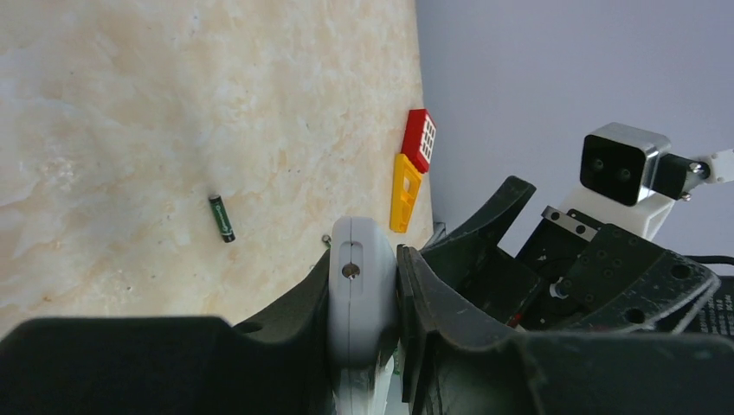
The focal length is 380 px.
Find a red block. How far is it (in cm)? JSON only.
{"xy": [419, 137], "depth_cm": 65.3}
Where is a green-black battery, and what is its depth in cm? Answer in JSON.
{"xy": [215, 199], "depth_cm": 31.8}
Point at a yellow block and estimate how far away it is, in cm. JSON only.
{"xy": [406, 176], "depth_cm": 66.4}
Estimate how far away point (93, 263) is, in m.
0.24
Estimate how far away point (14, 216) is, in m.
0.21
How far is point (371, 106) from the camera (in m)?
0.56
